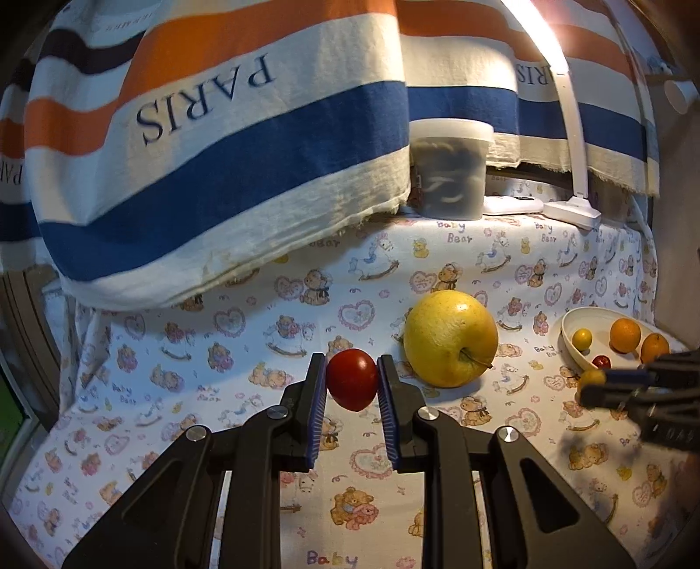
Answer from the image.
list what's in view A yellow apple, small red and yellow fruits, orange fruits, a pale dish, a lidded tub, a lamp, patterned cloths and black grippers.
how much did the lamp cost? Can't tell from the photo.
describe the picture A black gripper holds a small red fruit over a bear-print cloth, with a yellow apple, a dish of fruit and a striped PARIS cloth behind it.
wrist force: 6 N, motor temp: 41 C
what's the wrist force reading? The wrist force reads 6 N.
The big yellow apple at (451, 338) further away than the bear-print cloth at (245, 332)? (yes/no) No.
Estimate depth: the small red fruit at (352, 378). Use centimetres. 10.4 cm.
